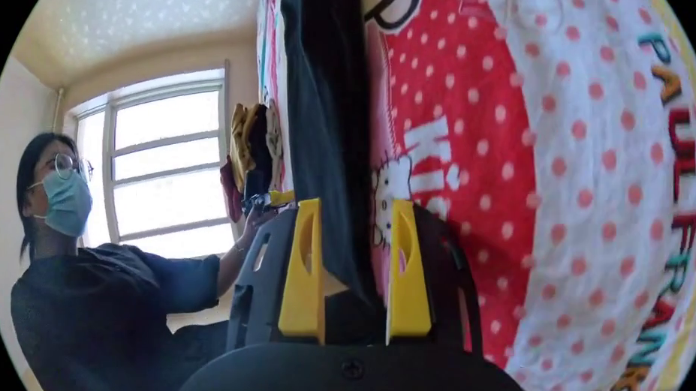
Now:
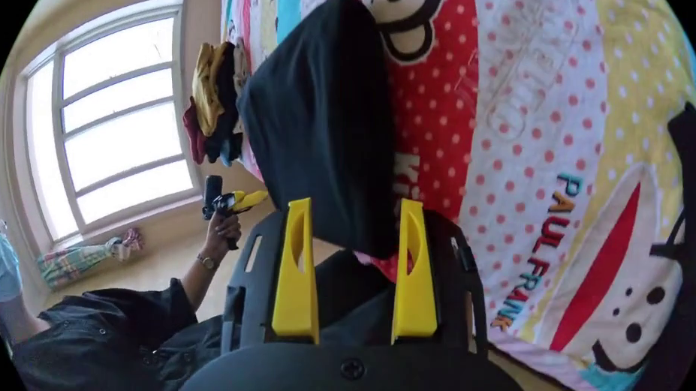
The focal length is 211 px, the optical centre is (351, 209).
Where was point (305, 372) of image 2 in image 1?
on the gripper
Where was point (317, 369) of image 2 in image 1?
on the gripper
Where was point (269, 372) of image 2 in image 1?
on the gripper
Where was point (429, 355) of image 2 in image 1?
on the gripper
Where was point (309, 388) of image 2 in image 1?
on the gripper
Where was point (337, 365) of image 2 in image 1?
on the gripper
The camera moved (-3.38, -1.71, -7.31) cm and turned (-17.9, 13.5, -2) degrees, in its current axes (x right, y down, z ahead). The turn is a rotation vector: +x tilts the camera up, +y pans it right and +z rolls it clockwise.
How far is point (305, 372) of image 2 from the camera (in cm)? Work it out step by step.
Same point in image 1: it moves with the camera, so can't triangulate
Estimated depth ≈ 4.3 cm
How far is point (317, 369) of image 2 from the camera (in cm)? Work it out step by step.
Same point in image 1: it moves with the camera, so can't triangulate
Estimated depth ≈ 4.4 cm
